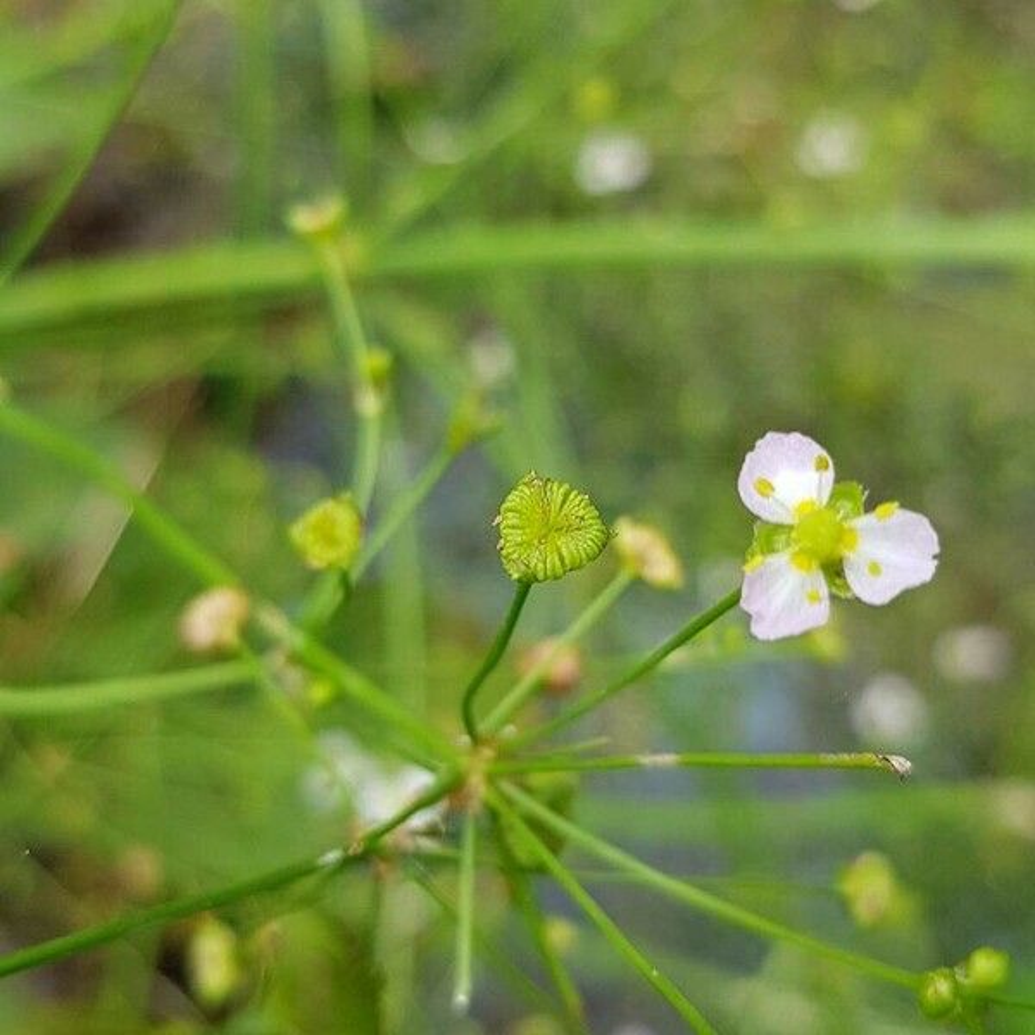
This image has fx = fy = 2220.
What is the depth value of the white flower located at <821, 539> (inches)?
4.3 inches.

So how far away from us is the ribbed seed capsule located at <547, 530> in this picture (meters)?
I'd say 0.099 meters.

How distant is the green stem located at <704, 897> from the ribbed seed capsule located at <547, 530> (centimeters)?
The distance is about 2.4 centimeters.

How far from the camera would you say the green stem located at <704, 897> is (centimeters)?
Around 11.3 centimeters.

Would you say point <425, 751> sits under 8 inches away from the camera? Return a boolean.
true

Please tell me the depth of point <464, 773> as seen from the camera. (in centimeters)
Close to 11.8 centimeters.

